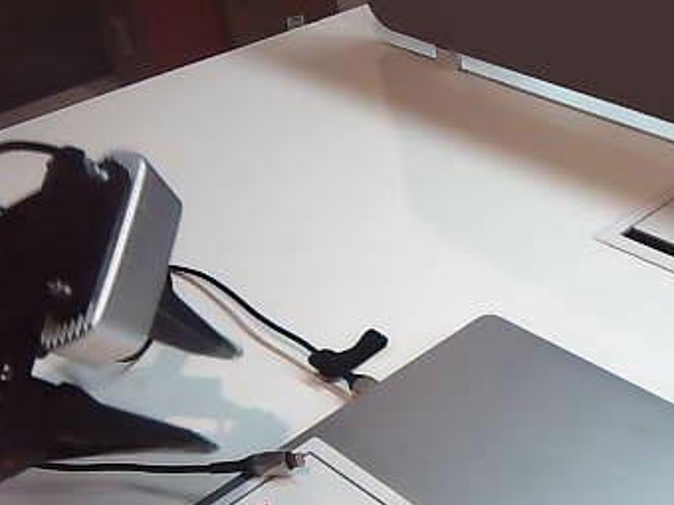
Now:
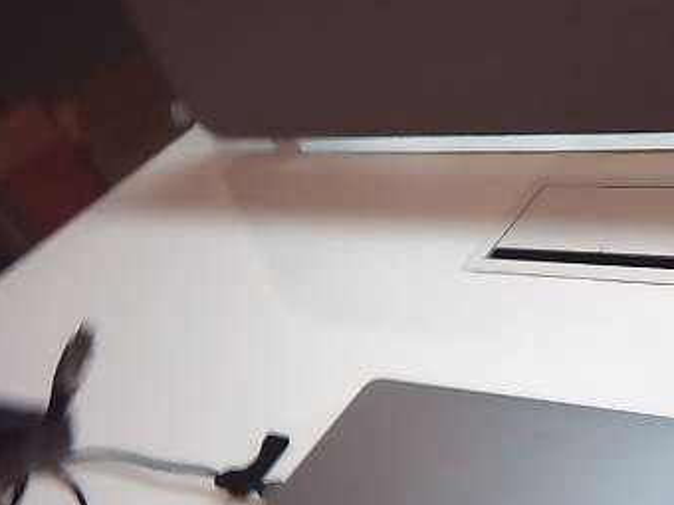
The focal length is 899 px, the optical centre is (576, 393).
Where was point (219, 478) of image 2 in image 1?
[314, 353]
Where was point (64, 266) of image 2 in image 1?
[201, 94]
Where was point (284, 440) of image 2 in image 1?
[384, 339]
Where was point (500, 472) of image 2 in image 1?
[595, 449]
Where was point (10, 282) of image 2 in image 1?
[144, 90]
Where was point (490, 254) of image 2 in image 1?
[625, 233]
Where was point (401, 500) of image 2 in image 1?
[491, 440]
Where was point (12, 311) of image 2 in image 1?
[139, 120]
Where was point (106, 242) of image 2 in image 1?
[247, 86]
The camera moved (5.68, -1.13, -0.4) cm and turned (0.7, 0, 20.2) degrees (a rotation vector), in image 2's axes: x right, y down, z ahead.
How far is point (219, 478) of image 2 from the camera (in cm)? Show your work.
Same point in image 1: (314, 353)
Lens distortion: small
With the camera's turn undone = (314, 353) rotated by (-0.7, 0, -20.2) degrees = (318, 457)
Parallax in x = 318 - 219 = 99 px
Pixels from centre = 318 - 576 = -258 px
Depth = (focal length · move right - pixels from centre · move ahead) / parallax = (899 · 5.68 - (-258) · (-0.4)) / 99 = (5106.32 - 103.2) / 99 = 5003.12 / 99 = 50.5 cm
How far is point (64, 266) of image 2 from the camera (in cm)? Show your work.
Same point in image 1: (201, 94)
Lens distortion: small
With the camera's turn undone = (201, 94) rotated by (-0.7, 0, -20.2) degrees = (124, 253)
Parallax in x = 124 - 64 = 60 px
Pixels from centre = 124 - 576 = -452 px
Depth = (focal length · move right - pixels from centre · move ahead) / parallax = (899 · 5.68 - (-452) · (-0.4)) / 60 = (5106.32 - 180.8) / 60 = 4925.52 / 60 = 82.1 cm
